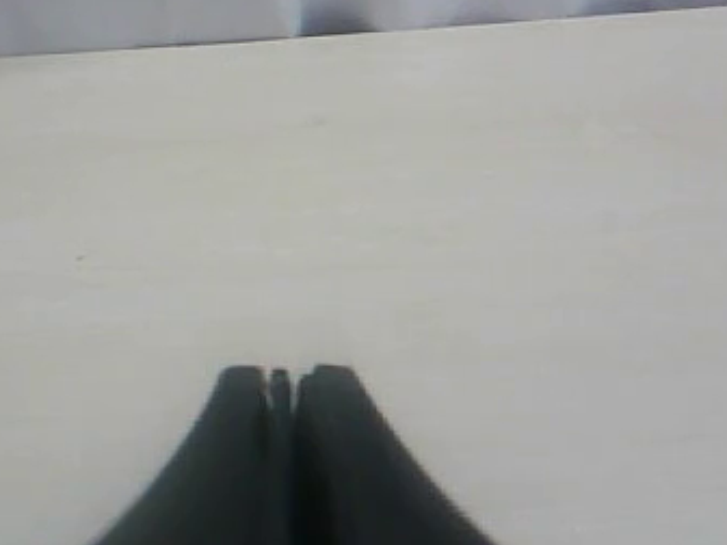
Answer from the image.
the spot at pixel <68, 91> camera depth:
62.1 centimeters
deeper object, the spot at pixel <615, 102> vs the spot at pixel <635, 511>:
the spot at pixel <615, 102>
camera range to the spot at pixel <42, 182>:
53.6 centimeters
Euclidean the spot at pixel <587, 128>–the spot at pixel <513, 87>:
6.1 centimeters
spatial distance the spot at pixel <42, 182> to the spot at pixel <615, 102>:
31.4 centimeters
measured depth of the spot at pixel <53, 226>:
50.5 centimeters
